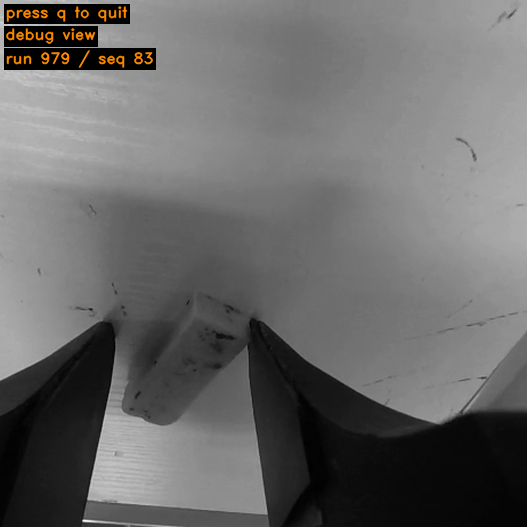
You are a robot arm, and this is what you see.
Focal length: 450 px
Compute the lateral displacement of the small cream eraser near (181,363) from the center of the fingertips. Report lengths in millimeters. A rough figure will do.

Right 1 mm.

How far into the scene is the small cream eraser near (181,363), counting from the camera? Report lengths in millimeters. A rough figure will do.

142 mm.

